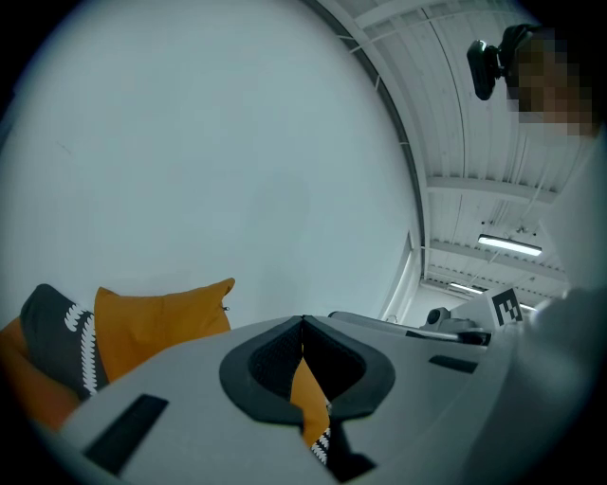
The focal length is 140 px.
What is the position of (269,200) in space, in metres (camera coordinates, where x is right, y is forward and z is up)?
(-0.106, 0.465, 0.143)

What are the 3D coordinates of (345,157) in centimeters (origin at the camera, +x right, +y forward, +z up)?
(23.3, 67.1, 44.8)

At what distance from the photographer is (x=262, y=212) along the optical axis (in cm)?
45.7

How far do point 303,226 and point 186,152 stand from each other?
0.466 m

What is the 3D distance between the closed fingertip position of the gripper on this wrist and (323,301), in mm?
696

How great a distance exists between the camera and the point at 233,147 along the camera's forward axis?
0.359 meters

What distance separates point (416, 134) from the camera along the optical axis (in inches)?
38.58

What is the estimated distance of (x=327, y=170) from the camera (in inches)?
23.88

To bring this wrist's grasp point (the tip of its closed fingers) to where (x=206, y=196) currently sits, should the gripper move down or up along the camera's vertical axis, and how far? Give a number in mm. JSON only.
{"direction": "up", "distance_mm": 181}

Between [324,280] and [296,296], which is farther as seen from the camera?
[324,280]

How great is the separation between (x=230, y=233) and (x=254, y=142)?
0.986 feet

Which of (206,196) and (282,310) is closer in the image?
(206,196)

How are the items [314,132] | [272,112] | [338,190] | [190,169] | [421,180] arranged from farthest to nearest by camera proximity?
1. [421,180]
2. [338,190]
3. [314,132]
4. [272,112]
5. [190,169]

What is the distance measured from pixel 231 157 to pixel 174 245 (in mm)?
296

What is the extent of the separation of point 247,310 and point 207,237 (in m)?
0.290

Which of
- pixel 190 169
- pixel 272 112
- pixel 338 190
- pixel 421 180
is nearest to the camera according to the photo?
pixel 190 169

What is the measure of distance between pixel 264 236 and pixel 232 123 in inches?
14.87

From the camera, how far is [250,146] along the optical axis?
38.9 cm

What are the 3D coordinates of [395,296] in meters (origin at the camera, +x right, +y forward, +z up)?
(2.022, 2.671, -1.173)

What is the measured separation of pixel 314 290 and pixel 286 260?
24.2 centimetres

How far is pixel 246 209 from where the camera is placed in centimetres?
42.2

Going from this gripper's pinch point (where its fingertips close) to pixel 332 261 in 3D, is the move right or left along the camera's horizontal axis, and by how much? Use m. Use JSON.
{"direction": "right", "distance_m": 0.152}

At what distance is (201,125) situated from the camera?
0.938 ft

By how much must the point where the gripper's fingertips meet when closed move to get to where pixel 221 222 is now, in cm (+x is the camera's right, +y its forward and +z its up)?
(-23.9, 27.2, 11.3)

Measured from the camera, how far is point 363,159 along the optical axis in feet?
2.565

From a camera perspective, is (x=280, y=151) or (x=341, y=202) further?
(x=341, y=202)

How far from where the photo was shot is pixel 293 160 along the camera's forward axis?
1.616 feet
